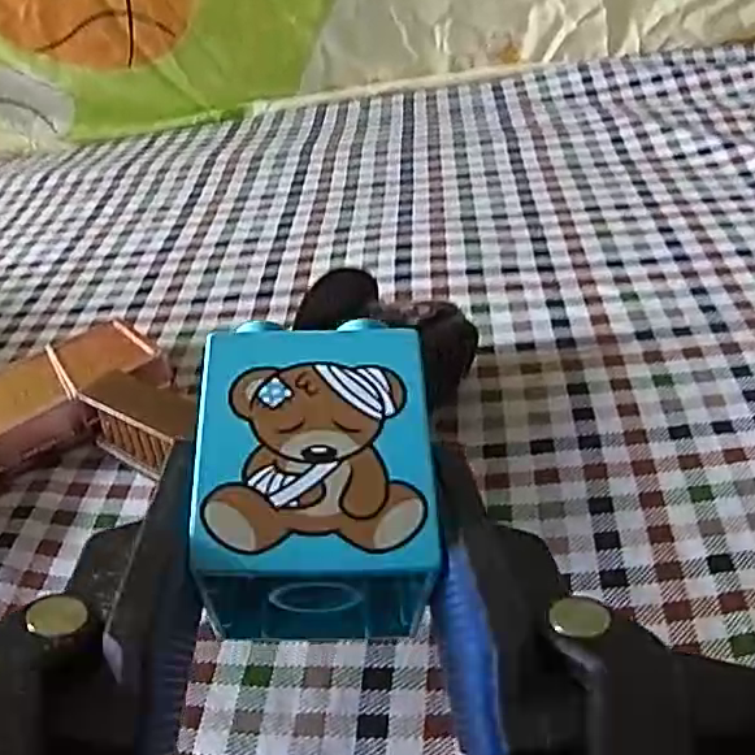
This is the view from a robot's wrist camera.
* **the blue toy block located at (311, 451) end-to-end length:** 4.4 centimeters
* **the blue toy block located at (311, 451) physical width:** 3.1 centimeters
